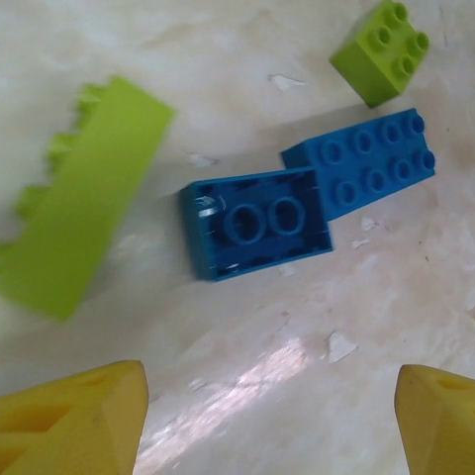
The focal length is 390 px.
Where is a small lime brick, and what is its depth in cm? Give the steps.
Position in the image: (383, 50)
Edges: (349, 84), (413, 27)
Size in pixels = √((413 − 349)² + (84 − 27)²) = 86 px
Physical size ≈ 3.7 cm
Depth = focal length × physical size ÷ size in pixels = 390 × 3.7 ÷ 86 = 16.8 cm
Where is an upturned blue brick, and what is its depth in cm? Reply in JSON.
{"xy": [256, 223], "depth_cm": 13.0}
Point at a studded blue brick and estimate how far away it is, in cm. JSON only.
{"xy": [370, 162], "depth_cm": 15.7}
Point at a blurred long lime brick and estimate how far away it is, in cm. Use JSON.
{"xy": [77, 198], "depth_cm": 9.6}
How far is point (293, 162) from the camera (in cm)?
15.4
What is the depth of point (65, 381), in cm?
7.9
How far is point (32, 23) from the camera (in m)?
0.121
